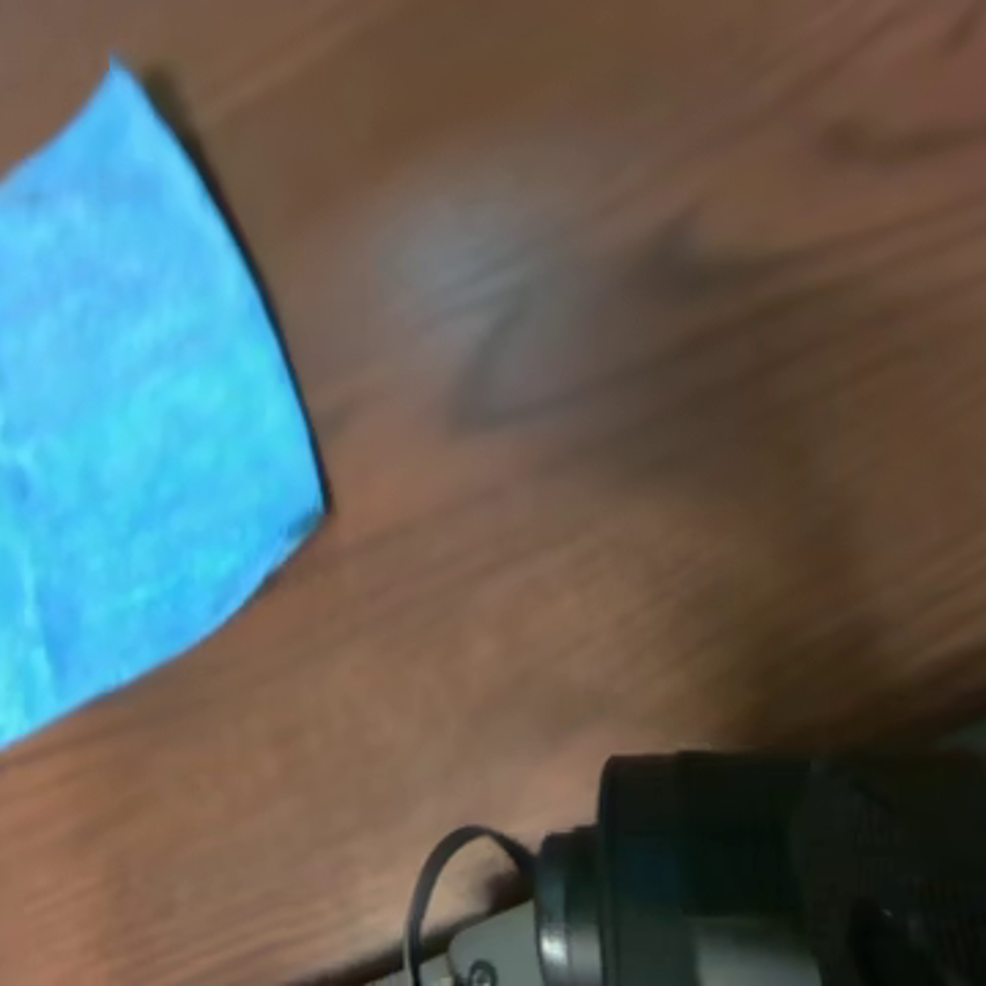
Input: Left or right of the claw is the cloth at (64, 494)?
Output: Left.
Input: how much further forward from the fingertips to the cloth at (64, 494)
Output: Approx. 12.1 inches.
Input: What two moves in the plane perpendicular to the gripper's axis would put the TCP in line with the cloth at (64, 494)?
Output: 5.6 inches left; 4.1 inches down.
